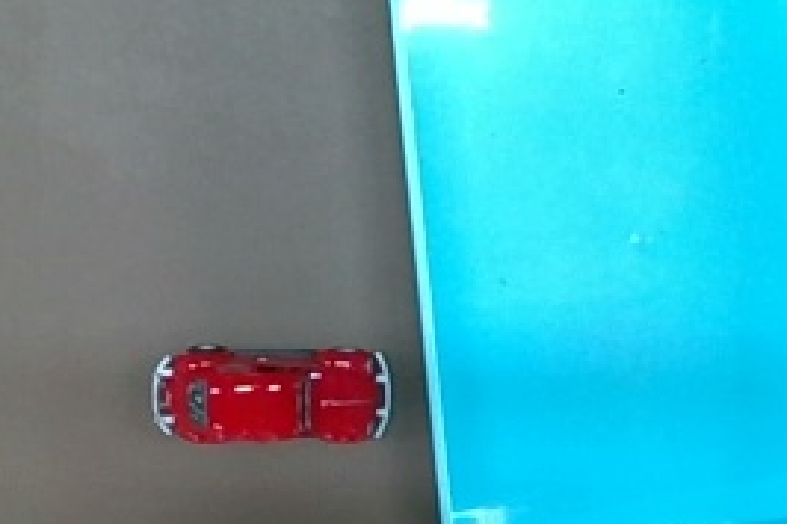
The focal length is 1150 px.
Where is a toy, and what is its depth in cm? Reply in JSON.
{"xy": [273, 395], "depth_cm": 53.6}
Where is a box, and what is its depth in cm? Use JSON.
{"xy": [643, 244], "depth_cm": 56.3}
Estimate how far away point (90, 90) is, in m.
0.561
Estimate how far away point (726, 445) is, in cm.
57.4
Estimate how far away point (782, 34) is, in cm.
55.0
